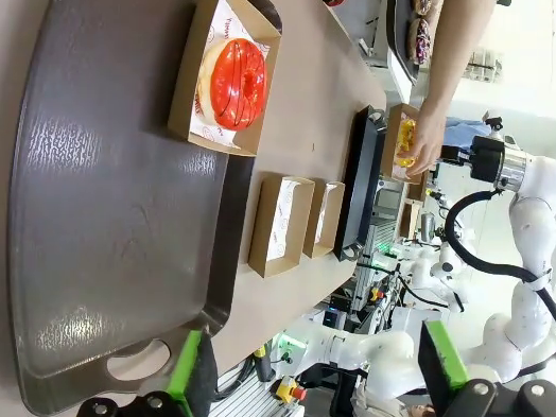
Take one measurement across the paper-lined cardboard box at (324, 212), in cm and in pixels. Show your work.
Actual size ≈ 15.4 cm
Edge pixels: (317, 256), (330, 182)
Size in pixels = √((330 − 317)² + (256 − 182)²) = 75 px
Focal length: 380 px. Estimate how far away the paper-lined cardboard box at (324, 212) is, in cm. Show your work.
Distance = focal length × actual size ÷ size in pixels = 380 × 15.4 ÷ 75 = 78.0 cm
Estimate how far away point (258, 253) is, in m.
0.532
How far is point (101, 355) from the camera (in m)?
0.285
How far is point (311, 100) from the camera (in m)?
0.645
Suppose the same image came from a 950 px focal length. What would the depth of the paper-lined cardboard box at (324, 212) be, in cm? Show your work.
Distance = focal length × actual size ÷ size in pixels = 950 × 15.4 ÷ 75 = 195.1 cm
